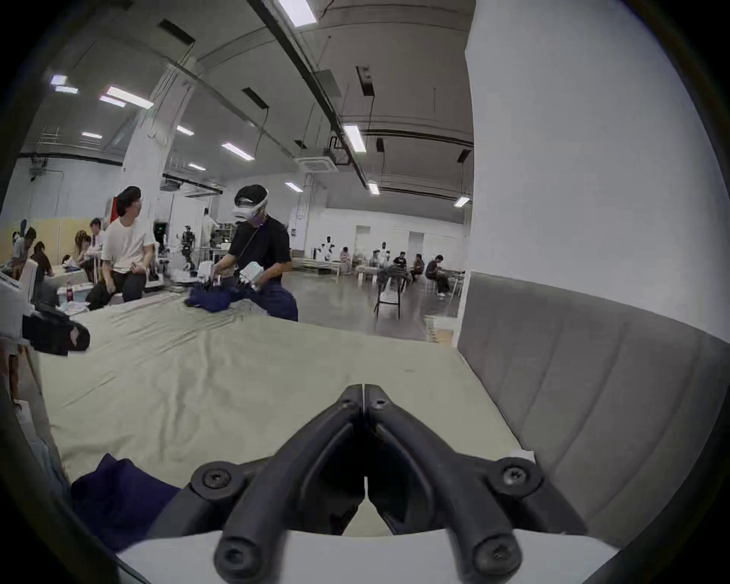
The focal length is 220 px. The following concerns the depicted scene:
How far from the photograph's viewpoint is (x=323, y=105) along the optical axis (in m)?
3.008

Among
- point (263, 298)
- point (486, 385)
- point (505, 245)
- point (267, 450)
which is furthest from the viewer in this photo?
point (263, 298)

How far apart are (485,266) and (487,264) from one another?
25mm

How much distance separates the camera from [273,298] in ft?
4.209

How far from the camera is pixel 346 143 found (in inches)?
180.10

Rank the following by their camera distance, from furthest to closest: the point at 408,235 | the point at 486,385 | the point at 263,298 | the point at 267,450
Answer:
the point at 408,235 → the point at 263,298 → the point at 486,385 → the point at 267,450

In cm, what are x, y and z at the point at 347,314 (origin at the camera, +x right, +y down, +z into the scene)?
(-26.3, 32.8, 325.5)

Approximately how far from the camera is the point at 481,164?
1144 mm

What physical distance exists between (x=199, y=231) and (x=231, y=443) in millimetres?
6027

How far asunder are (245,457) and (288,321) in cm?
81.1

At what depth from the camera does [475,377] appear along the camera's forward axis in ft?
2.280

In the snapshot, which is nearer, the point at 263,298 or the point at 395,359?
the point at 395,359

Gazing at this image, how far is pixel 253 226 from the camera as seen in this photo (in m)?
1.343

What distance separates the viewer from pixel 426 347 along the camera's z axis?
3.156 ft

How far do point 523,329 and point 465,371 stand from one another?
1.103 feet

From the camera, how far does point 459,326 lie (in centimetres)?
135.6

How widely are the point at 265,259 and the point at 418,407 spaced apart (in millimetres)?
1331

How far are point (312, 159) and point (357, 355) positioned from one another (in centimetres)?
579.9

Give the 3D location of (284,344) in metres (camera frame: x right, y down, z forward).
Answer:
(-0.314, 0.202, 0.788)

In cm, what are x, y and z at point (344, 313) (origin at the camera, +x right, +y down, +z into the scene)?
(-30.7, 32.0, 323.2)

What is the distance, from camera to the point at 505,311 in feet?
1.952

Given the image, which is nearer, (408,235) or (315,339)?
(315,339)

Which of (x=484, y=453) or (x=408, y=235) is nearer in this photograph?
(x=484, y=453)
